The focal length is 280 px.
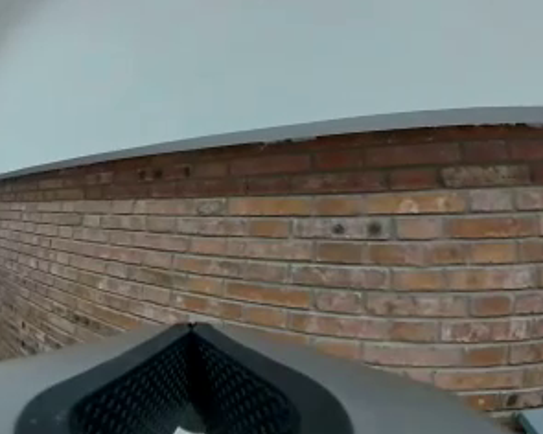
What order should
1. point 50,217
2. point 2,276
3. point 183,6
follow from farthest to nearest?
point 2,276 → point 50,217 → point 183,6

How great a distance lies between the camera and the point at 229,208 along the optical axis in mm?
769

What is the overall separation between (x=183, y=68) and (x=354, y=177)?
54.1 centimetres

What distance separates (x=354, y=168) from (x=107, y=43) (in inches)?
37.67

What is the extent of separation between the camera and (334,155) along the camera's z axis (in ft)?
2.300

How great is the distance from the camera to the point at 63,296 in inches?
36.88

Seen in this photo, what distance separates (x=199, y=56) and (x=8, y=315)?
5.455 ft

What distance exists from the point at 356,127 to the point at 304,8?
327 mm

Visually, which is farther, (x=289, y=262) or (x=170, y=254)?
(x=170, y=254)

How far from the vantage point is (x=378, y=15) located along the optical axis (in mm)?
550

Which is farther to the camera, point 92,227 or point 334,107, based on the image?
point 92,227

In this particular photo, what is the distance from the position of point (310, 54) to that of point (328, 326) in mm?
637

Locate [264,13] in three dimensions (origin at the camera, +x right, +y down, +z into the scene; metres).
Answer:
(0.005, -0.525, 0.627)

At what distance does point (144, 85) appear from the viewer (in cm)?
71.9

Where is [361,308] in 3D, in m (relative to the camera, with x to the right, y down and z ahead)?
(0.216, 0.212, 0.657)

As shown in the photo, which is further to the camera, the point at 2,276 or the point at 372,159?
the point at 2,276

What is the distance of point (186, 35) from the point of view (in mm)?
689

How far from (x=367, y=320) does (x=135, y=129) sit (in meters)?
0.796

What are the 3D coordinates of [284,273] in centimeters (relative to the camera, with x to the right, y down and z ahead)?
(3.5, 14.2, 71.4)

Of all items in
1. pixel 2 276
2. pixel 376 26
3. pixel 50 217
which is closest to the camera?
pixel 376 26

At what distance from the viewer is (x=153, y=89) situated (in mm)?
708

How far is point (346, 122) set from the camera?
1.914ft

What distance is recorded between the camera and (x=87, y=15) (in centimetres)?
86.3
